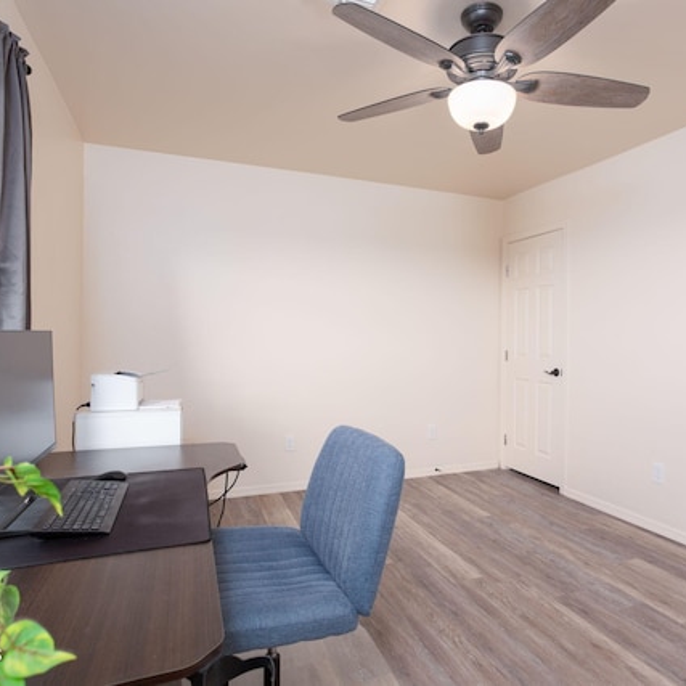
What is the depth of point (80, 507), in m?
1.286
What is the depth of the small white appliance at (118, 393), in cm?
220.3
